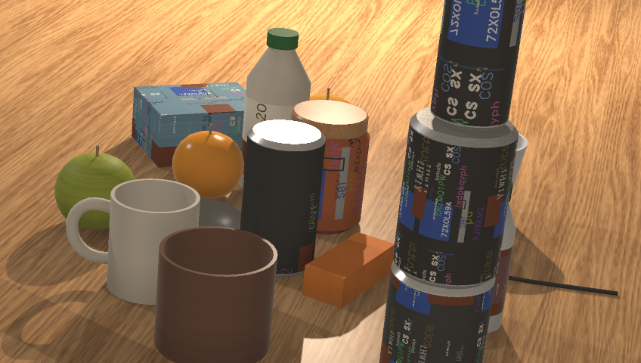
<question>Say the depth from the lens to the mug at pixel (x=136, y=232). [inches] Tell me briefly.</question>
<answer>44.7 inches, roughly.</answer>
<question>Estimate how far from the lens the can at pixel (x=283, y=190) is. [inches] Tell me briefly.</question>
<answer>That's 46.9 inches.</answer>
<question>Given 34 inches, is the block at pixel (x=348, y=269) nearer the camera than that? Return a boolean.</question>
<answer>False</answer>
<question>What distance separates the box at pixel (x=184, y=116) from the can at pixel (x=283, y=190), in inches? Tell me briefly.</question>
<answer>10.4 inches or so.</answer>
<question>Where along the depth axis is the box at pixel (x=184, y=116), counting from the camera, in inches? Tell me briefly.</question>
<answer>Roughly 56.0 inches.</answer>
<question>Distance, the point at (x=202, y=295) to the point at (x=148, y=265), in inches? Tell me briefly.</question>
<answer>Approximately 4.4 inches.</answer>
